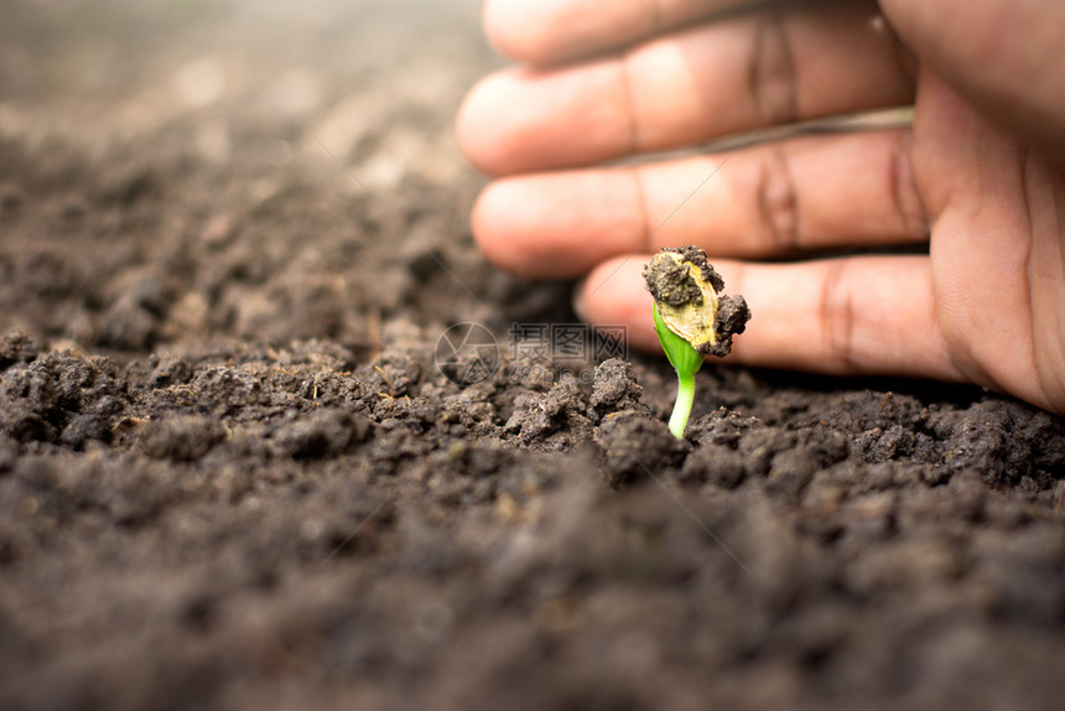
Query: What distance is the green sprout from the camera at? (Unit: inches) Return JSON.
Result: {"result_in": 5.7}
Query: If I'm looking through this camera, how far away is the point at [50, 266]? (Unit: inches) Return JSON.
Result: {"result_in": 7.6}
Query: How far away from the viewer does the green leaf sit? (Unit: inches) Return JSON.
Result: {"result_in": 5.8}
